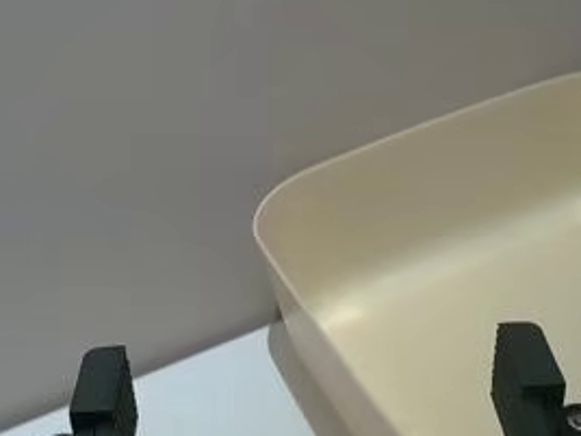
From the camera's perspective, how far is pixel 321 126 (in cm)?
42.4

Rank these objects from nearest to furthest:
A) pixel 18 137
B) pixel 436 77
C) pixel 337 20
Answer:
pixel 18 137, pixel 337 20, pixel 436 77

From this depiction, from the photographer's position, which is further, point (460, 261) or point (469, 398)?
point (460, 261)

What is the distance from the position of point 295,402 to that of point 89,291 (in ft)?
0.365

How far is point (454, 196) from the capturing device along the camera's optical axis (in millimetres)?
460

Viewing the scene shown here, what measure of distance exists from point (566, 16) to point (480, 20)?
0.186 feet

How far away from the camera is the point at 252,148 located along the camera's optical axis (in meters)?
0.413

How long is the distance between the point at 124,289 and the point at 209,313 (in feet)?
0.157

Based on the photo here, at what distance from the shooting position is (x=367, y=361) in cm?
40.0

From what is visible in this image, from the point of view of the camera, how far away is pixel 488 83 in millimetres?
457

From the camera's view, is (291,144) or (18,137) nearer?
(18,137)

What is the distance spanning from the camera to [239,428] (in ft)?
1.281

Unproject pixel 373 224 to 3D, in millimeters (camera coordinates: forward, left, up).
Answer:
(444, -43, -3)

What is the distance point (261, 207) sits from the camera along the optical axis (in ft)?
1.286

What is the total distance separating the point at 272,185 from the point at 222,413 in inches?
4.45

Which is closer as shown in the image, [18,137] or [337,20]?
[18,137]

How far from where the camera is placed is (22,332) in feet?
1.317

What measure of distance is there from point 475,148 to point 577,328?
0.108m

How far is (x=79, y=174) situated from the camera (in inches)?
14.96

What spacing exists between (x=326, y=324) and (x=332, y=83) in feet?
0.387

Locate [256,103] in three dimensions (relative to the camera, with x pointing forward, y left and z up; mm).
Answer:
(403, 16, 54)

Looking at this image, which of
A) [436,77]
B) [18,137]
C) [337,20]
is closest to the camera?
[18,137]

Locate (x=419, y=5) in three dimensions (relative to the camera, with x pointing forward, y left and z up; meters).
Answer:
(0.418, -0.063, 0.104)
